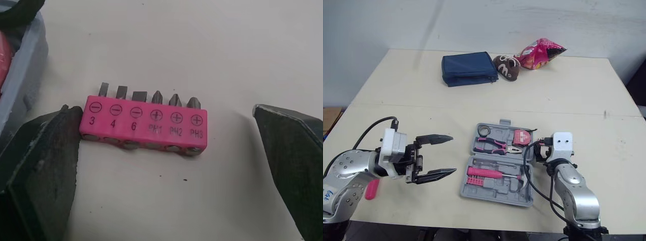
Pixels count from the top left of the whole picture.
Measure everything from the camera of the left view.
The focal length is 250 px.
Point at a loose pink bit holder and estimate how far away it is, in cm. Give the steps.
Location: (146, 127)
Endpoints: (83, 110), (207, 130)
Span in the image = √((207 − 83)² + (130 − 110)²) = 126 px
True span ≈ 4.7 cm
Distance = focal length × true span / span in the image = 250 × 4.7 / 126 = 9.3 cm
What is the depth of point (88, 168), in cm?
9.2
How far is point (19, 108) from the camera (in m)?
0.086
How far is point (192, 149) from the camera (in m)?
0.091
